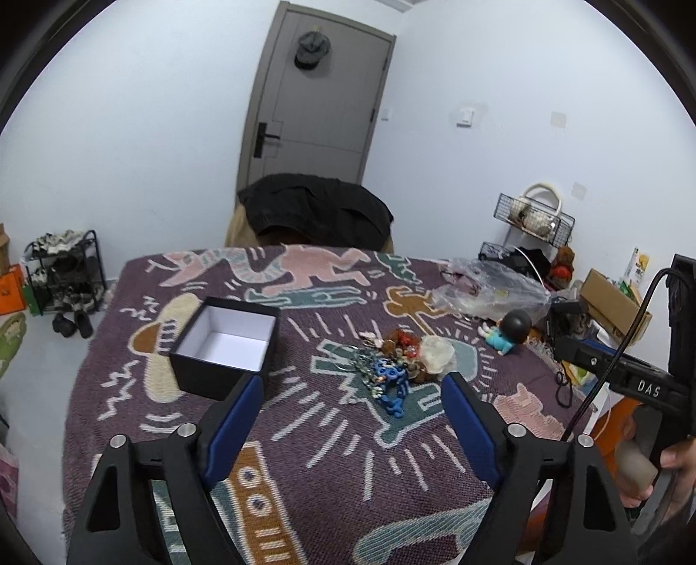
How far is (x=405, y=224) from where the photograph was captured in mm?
1459

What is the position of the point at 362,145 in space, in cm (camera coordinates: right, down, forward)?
(8.3, -111.0, 166.8)

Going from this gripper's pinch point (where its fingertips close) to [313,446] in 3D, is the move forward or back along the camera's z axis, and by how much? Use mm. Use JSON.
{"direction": "forward", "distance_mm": 108}

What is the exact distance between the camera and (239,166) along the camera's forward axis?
4.581 ft

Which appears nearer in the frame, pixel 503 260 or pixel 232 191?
pixel 503 260

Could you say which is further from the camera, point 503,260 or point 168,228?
point 168,228

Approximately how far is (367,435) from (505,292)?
45.4 cm

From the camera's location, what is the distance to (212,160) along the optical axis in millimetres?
1300

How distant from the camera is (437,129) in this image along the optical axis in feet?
3.709

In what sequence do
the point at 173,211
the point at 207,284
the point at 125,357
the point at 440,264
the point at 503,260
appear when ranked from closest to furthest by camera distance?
the point at 125,357 → the point at 207,284 → the point at 503,260 → the point at 440,264 → the point at 173,211

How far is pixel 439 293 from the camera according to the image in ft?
1.772

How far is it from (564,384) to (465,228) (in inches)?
34.46

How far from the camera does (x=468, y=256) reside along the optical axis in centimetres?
109.8

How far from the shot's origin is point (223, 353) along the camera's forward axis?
31.4cm

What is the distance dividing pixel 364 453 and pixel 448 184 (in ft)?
4.090

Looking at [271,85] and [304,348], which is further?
[271,85]

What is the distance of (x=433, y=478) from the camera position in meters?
0.224

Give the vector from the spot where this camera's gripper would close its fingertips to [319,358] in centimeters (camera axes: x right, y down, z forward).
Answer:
(-4.0, 4.0, 21.9)

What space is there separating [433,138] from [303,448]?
1459 mm

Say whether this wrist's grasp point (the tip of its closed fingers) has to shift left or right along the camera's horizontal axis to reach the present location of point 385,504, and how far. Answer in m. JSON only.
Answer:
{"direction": "right", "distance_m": 0.033}

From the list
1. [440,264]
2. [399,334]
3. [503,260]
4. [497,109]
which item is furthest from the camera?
[497,109]

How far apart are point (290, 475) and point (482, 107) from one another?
1397 millimetres

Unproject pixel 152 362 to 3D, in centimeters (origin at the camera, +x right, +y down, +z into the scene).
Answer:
(-25.0, 7.6, 26.4)

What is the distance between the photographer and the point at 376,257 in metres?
0.646

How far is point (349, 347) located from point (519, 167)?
3.222 feet

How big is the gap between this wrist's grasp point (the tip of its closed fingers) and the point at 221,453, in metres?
0.076

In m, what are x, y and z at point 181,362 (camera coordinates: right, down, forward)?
(-0.168, 0.060, 0.224)
